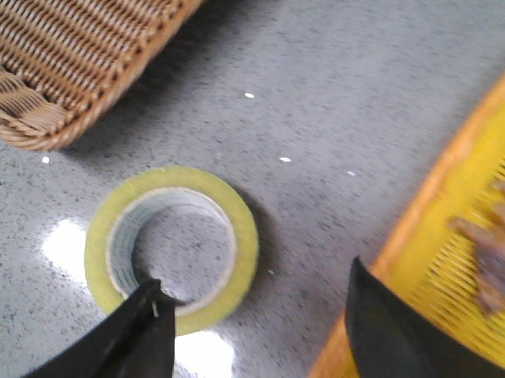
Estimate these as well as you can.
Which side of the frame, left or right, is free of the yellow basket at (426, 263)? Format: JSON -> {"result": "left"}
Is the yellow basket at (426, 263) farther from the right or left edge of the photo? Format: JSON -> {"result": "left"}
If a grasp were aimed at the exact centre of this view, on which side of the brown basket at (62, 59) would the gripper close, left or right? Format: JSON -> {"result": "right"}
